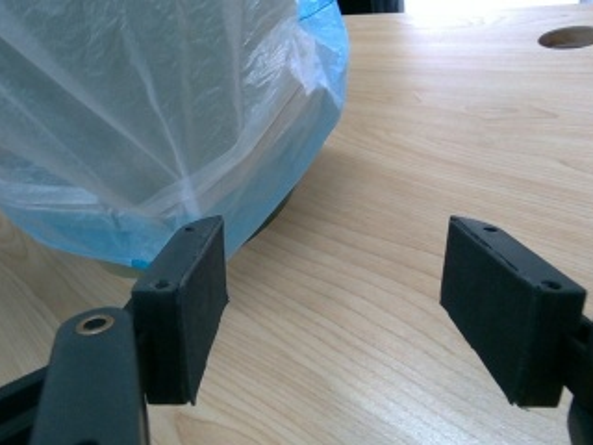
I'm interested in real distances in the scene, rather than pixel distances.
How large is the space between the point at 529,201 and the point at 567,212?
0.062 ft

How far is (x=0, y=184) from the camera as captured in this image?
0.576ft

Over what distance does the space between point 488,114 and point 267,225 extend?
17.8 centimetres

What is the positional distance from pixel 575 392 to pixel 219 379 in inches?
5.90

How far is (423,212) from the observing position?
9.08 inches

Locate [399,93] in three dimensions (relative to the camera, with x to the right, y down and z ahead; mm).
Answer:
(89, -112, 348)

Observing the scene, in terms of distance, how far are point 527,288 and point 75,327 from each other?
0.077 metres

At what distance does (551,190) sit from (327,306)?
0.452 feet

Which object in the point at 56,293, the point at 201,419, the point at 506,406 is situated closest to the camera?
the point at 506,406

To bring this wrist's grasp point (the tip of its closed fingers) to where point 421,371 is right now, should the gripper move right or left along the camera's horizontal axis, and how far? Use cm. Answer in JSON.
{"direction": "right", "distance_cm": 4.1}

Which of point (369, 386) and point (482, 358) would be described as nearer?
point (482, 358)

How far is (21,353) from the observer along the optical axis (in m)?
0.231

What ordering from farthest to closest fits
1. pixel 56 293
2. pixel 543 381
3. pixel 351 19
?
pixel 351 19
pixel 56 293
pixel 543 381

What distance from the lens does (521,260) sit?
0.252 feet

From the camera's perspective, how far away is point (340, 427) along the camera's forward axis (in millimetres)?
155

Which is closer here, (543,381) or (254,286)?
(543,381)

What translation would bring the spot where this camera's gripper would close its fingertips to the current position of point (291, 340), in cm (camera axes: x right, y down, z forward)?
(-1.2, 4.9, 7.8)

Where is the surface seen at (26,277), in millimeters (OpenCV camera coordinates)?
(-193, 39, 287)

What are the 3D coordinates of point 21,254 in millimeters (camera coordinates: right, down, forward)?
(-214, 25, 313)

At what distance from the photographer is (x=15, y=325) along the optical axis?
0.824 ft

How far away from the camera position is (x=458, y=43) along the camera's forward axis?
0.397 meters

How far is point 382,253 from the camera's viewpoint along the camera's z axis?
8.49 inches

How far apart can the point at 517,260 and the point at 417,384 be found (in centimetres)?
10.0

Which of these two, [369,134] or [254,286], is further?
[369,134]

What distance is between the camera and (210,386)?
183 millimetres

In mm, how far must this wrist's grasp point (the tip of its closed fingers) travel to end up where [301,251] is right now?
122

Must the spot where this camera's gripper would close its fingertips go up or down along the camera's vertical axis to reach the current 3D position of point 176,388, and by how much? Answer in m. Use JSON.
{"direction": "down", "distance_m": 0.024}
